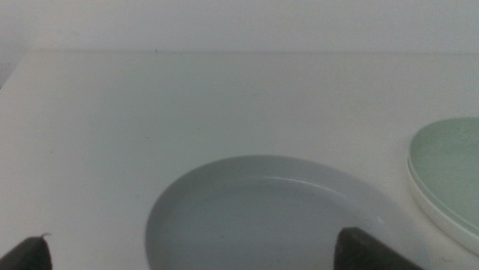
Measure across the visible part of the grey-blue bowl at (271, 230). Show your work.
Physical span ≈ 18.2 cm
Edge pixels: (145, 243), (422, 243)
Span in pixels = 422 - 145 = 277 px
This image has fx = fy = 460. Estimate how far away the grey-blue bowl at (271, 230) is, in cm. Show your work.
Distance = focal length · physical span / span in pixels = 460 · 18.2 / 277 = 30.2 cm
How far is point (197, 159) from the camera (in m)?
0.406
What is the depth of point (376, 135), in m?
0.438
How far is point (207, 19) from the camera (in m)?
0.587
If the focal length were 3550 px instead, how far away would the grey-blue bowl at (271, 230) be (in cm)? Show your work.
Distance = focal length · physical span / span in pixels = 3550 · 18.2 / 277 = 233.2 cm
